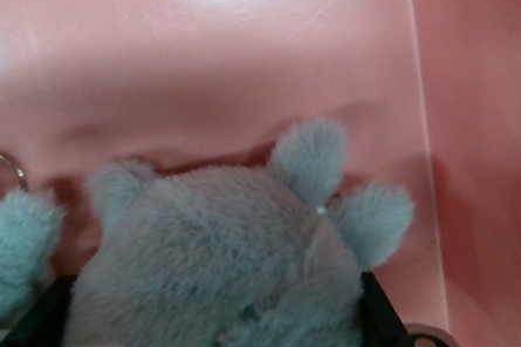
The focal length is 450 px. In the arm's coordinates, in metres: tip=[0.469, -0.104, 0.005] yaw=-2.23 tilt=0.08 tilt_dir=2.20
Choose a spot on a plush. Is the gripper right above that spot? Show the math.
Plush: pixel (219, 280)
Spot straight below the gripper: (219, 262)
Gap right in the image ≈ 0.005 m
Gap up in the image ≈ 0.026 m (as if seen from straight overhead; perspective puts the point's pixel below the landing spot)
Image right, in the arm's axes = (cos(yaw), sin(yaw)) = (cos(-2.23), sin(-2.23)) = (-0.612, -0.790)
Image up, in the arm's axes = (-sin(yaw), cos(yaw)) = (0.790, -0.612)
Move = gap right × image right + gap up × image up = 0.005 × (-0.612, -0.790) + 0.026 × (0.790, -0.612) = (0.017, -0.020) m
New position = tip + move = (0.469, -0.104) + (0.017, -0.020) = (0.486, -0.124) m
Length of the move = √(0.017² + (-0.020)²) = 0.026 m
Lined up (within 0.02 m)? 0.026 ≥ 0.02, so no
